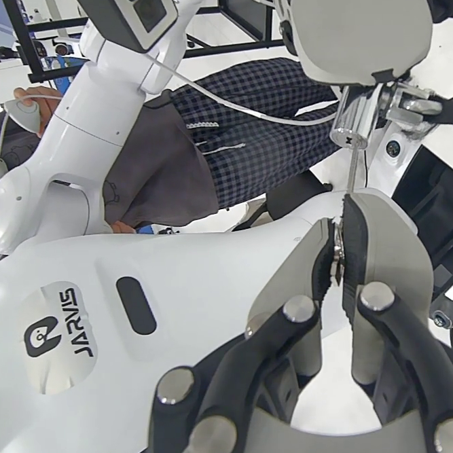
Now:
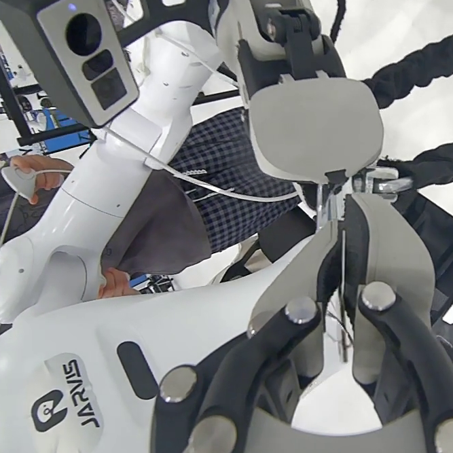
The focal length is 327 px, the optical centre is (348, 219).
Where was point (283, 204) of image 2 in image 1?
[294, 166]
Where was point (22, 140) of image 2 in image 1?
[33, 77]
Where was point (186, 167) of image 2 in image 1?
[198, 118]
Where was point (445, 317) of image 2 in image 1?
[448, 293]
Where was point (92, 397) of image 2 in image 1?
[87, 327]
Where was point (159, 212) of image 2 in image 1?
[168, 161]
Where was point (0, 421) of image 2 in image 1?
out of view
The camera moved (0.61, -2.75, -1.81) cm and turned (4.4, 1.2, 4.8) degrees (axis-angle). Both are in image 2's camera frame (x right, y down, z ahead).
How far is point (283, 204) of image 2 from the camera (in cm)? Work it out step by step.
In image 1: (294, 166)
Lens distortion: small
Without the rotation = (294, 166) rotated by (-4.4, -1.2, -4.8) degrees = (284, 196)
Parallax in y = 196 - 204 = -8 px, too small to triangulate
Depth: about 97.9 cm
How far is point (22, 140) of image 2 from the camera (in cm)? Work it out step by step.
In image 1: (33, 77)
Lens distortion: too large to triangulate
Depth: about 81.4 cm
